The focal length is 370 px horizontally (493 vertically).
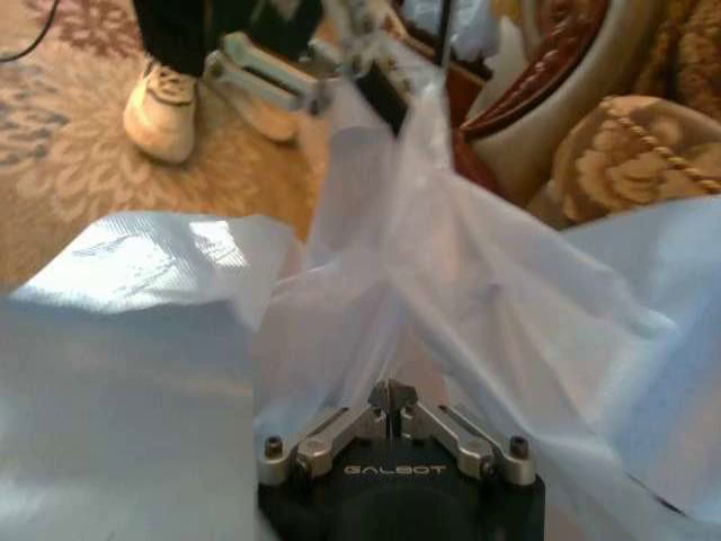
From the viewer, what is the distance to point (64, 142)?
55.1 centimetres

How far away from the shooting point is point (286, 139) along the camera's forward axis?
828 mm

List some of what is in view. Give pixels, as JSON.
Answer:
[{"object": "thin film", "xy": [473, 283]}]

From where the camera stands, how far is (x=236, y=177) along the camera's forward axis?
0.706 meters

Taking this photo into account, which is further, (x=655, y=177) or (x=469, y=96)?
(x=469, y=96)

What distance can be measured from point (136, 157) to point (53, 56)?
22.5 centimetres

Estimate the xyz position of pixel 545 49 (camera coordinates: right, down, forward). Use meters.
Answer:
(0.396, -0.375, 0.793)

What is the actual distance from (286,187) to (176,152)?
218mm

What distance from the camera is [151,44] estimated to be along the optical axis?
2.046 ft

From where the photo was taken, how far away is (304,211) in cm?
75.8

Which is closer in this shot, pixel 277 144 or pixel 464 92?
pixel 277 144

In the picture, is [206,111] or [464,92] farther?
[464,92]

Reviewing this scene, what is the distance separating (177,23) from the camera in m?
0.611

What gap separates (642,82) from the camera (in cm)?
69.7

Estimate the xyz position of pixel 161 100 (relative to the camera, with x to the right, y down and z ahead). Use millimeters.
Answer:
(-343, -226, 618)

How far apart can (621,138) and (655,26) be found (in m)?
0.200

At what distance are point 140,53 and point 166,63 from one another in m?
0.204

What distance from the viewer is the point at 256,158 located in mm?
772
